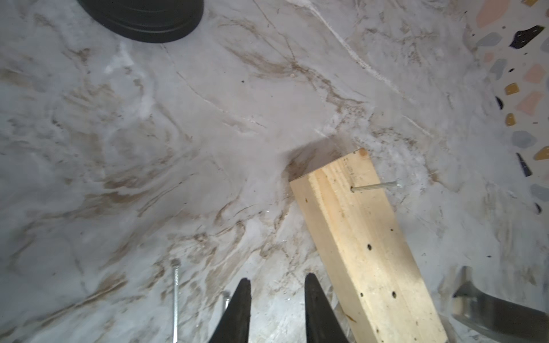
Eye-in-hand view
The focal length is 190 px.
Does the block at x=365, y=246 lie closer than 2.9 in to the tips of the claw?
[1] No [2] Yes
1
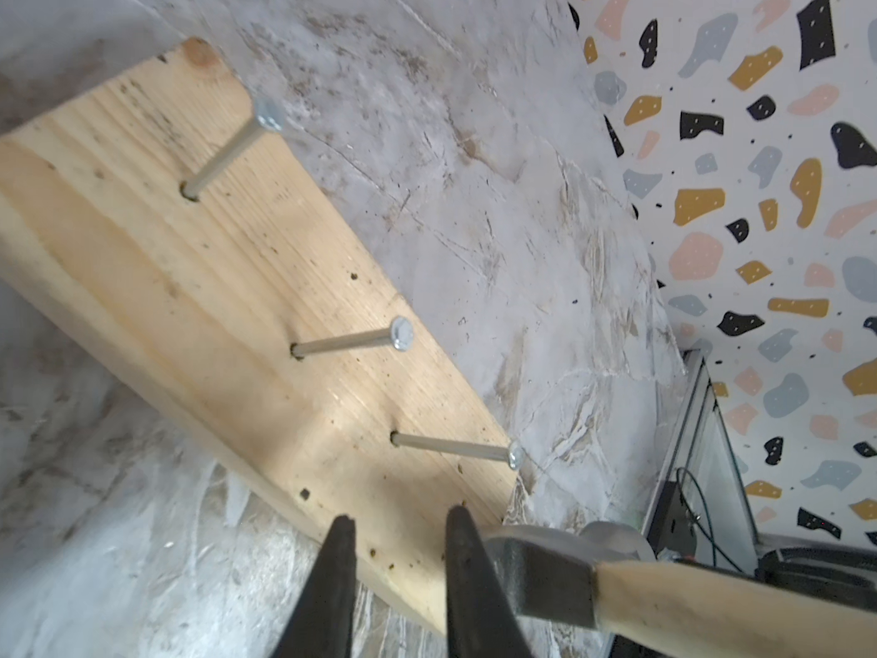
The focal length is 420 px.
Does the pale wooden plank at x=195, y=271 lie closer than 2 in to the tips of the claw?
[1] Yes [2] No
2
